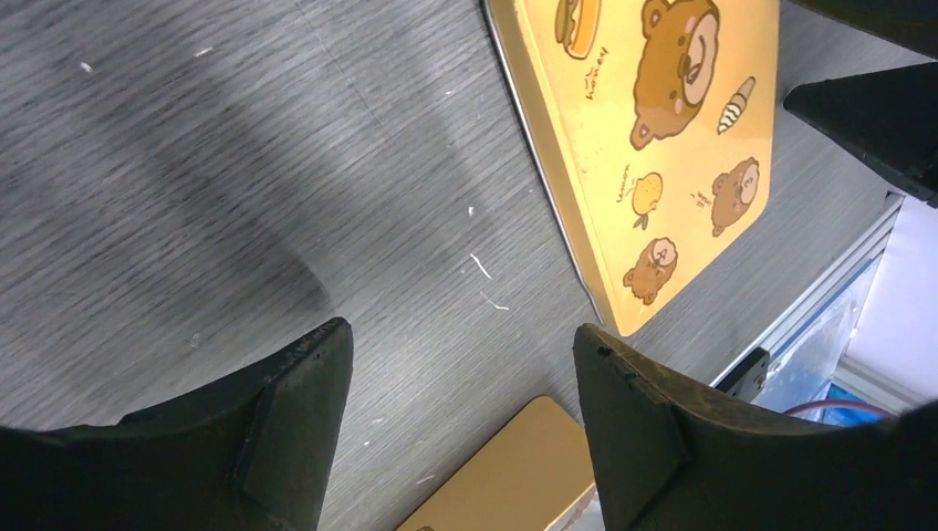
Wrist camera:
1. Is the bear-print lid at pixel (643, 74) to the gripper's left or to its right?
right
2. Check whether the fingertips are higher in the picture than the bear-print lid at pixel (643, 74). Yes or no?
no
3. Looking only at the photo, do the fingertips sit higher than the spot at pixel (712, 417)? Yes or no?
yes
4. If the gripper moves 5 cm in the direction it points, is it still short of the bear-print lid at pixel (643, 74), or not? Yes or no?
yes
